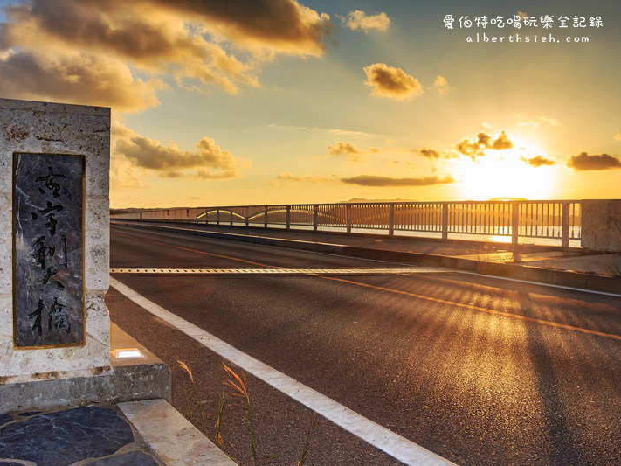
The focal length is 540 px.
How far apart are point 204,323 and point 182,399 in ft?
8.77

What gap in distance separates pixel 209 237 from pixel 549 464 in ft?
84.8

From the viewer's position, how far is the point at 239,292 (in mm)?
9255

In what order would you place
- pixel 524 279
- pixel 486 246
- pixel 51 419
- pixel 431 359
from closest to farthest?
pixel 51 419 < pixel 431 359 < pixel 524 279 < pixel 486 246

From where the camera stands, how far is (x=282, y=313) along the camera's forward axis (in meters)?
7.49

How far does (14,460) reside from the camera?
8.73 ft

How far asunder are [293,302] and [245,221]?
91.8 feet

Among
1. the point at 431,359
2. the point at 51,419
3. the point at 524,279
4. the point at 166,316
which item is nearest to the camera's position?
the point at 51,419

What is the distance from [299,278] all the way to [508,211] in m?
10.2

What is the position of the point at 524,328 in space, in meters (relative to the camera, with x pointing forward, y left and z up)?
(6.76, -2.67, -1.19)

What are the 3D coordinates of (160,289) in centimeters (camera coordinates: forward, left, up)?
(961, 271, -103)

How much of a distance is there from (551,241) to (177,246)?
13298 millimetres

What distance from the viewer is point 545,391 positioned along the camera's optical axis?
4453 mm

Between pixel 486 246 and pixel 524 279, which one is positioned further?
pixel 486 246

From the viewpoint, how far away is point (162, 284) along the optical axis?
10.2 m

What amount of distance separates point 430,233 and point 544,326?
14.7 m

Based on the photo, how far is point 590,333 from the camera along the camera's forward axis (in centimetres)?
653

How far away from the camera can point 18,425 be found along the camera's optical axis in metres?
3.10

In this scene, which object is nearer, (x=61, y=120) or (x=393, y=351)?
(x=61, y=120)

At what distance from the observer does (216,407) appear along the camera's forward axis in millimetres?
3963

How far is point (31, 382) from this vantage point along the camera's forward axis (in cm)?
339

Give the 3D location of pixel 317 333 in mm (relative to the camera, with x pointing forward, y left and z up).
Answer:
(6320, -81, -1185)

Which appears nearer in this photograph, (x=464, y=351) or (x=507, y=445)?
(x=507, y=445)
